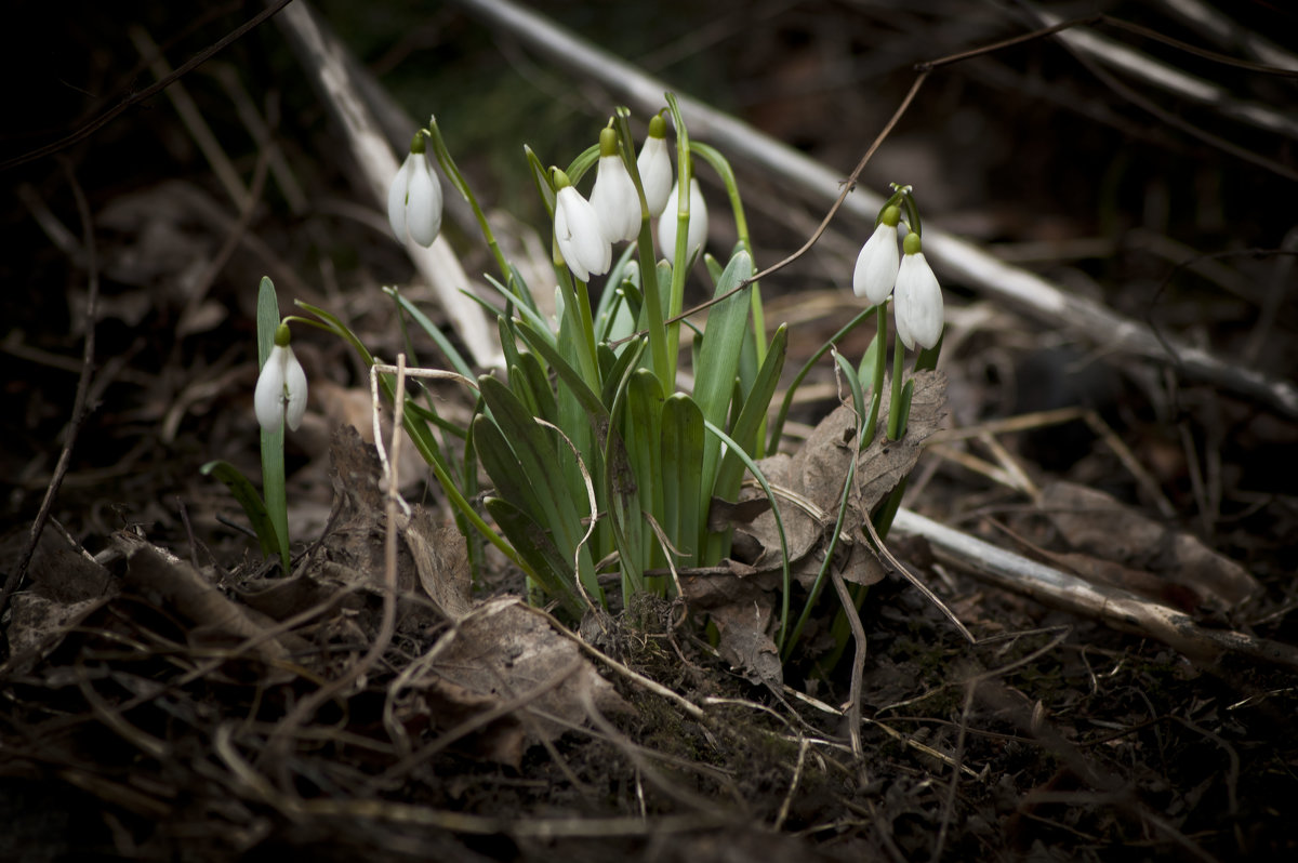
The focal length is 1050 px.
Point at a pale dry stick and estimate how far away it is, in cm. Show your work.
Pixel: (388, 602)
Edges: (287, 785), (404, 357)
Size in the image = sqrt((404 - 287)^2 + (785 - 357)^2) = 444 px
Physical size ≈ 8.2 cm
Distance from the camera = focal length * physical size / size in the image = 1050 * 8.2 / 444 = 19.4 cm
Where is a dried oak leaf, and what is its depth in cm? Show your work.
Pixel: (809, 525)
Edges: (718, 647), (934, 371)
Size in the image = sqrt((934 - 718)^2 + (647 - 371)^2) = 350 px
Physical size ≈ 8.7 cm
Distance from the camera = focal length * physical size / size in the image = 1050 * 8.7 / 350 = 26.1 cm
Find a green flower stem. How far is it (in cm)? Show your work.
Pixel: (647, 257)
Edges: (623, 106), (664, 379)
Size in the image = sqrt((664 - 623)^2 + (379 - 106)^2) = 276 px
Physical size ≈ 6.2 cm
Distance from the camera = focal length * physical size / size in the image = 1050 * 6.2 / 276 = 23.6 cm
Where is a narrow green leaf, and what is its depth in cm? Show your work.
Pixel: (683, 475)
Edges: (680, 394), (687, 565)
Size in the image = sqrt((687 - 680)^2 + (565 - 394)^2) = 171 px
Physical size ≈ 4.2 cm
Distance from the camera = focal length * physical size / size in the image = 1050 * 4.2 / 171 = 25.8 cm
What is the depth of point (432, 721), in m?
0.218
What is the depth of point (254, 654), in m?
0.208
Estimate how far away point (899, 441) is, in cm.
25.1
